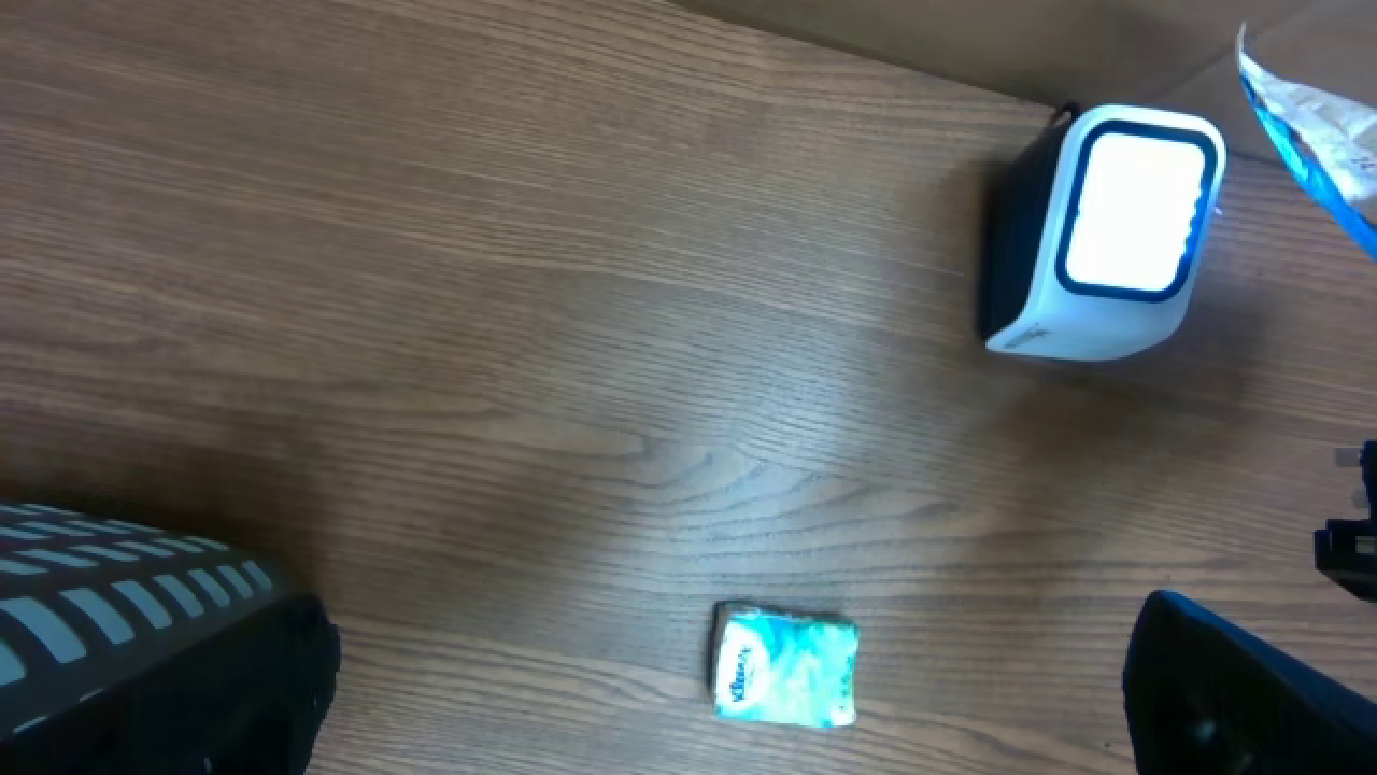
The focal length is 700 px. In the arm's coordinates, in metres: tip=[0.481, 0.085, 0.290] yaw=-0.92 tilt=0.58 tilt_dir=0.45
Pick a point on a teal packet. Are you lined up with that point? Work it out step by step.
Teal packet: at (782, 653)
Going straight down, the gripper lands at: (620, 508)
Error right in the image ≈ 0.085 m
Error up in the image ≈ -0.073 m
Image right, in the arm's axes = (cos(yaw), sin(yaw)) = (cos(-0.92), sin(-0.92)) = (0.606, -0.796)
Image up, in the arm's axes = (-sin(yaw), cos(yaw)) = (0.796, 0.606)
Move = error right · image right + error up · image up = 0.085 · (0.606, -0.796) + (-0.073) · (0.796, 0.606) = (-0.007, -0.112) m
New position = tip + move = (0.481, 0.085) + (-0.007, -0.112) = (0.474, -0.027) m
Distance to move = √((-0.007)² + (-0.112)²) = 0.112 m
Lined up (within 0.02 m)? 0.112 ≥ 0.02, so no
